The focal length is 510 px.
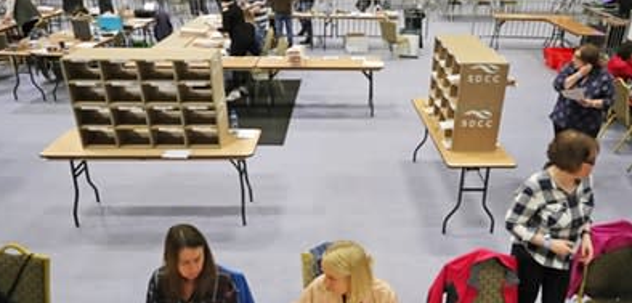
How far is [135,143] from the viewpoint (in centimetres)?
481

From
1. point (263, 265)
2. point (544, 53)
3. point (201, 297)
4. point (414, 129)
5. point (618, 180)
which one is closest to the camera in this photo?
point (201, 297)

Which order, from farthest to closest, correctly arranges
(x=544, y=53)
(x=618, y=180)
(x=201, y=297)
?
(x=544, y=53)
(x=618, y=180)
(x=201, y=297)

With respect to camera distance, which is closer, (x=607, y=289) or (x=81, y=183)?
(x=607, y=289)

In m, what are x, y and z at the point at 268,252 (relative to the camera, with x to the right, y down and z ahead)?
(-0.40, 0.87, 4.37)

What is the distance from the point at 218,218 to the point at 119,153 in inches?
41.9

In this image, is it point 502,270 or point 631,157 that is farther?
point 631,157

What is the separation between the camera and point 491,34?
12.8 m

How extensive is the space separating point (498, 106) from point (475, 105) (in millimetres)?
201

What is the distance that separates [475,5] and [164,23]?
8600 mm

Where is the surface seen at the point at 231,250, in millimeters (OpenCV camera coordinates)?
(-714, 858, 4406)

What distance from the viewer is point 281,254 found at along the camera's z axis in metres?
4.35

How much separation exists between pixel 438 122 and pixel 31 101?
658 centimetres

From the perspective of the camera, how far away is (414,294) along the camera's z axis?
3797 millimetres

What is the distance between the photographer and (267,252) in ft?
14.3

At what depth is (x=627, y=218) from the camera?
4.72 metres

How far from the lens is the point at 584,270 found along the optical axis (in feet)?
9.22

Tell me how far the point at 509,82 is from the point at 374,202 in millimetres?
1760

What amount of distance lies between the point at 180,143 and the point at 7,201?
205 cm

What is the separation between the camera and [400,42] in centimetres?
1040

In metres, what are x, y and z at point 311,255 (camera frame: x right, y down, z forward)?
(-0.02, 0.55, 2.67)

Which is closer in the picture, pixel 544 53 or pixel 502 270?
pixel 502 270

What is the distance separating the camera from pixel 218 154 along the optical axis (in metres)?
4.55
